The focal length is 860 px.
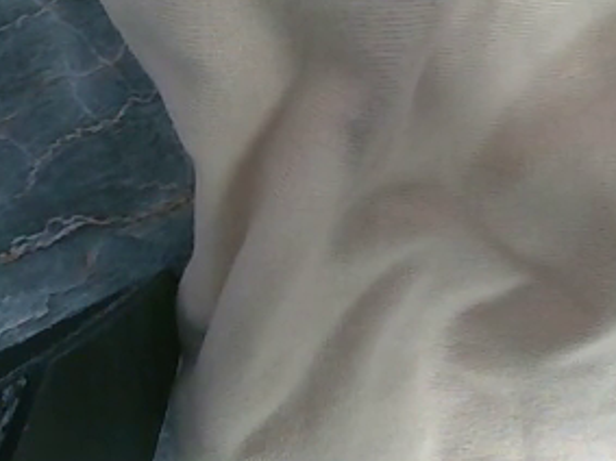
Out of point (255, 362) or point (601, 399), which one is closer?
point (255, 362)

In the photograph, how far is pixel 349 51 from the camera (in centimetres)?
12.5

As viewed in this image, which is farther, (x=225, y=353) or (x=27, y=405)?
(x=225, y=353)

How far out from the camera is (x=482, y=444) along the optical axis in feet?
0.52

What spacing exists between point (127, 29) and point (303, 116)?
28 millimetres

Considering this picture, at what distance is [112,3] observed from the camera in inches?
4.83

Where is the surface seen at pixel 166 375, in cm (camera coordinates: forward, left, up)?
(14.6, 2.3, -2.4)

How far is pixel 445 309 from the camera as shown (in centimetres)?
14.6

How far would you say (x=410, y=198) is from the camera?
13.9 centimetres

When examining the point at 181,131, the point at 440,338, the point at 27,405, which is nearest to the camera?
the point at 27,405

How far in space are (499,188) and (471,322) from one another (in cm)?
2.5

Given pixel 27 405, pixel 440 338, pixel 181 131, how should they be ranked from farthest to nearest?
pixel 440 338
pixel 181 131
pixel 27 405

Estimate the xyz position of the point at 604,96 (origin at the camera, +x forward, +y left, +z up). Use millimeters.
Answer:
(138, -50, 23)

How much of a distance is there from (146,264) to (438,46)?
65mm

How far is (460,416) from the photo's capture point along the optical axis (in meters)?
0.15

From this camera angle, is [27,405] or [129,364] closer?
[27,405]

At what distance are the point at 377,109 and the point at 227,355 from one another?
0.04 m

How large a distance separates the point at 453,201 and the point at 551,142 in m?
0.02

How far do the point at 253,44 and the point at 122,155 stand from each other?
3.7cm

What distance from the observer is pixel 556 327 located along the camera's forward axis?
14.9cm

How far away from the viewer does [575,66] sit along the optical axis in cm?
13.8

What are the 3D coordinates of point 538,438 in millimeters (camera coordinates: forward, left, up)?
(157, -43, -39)

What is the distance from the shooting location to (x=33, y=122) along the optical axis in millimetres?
142
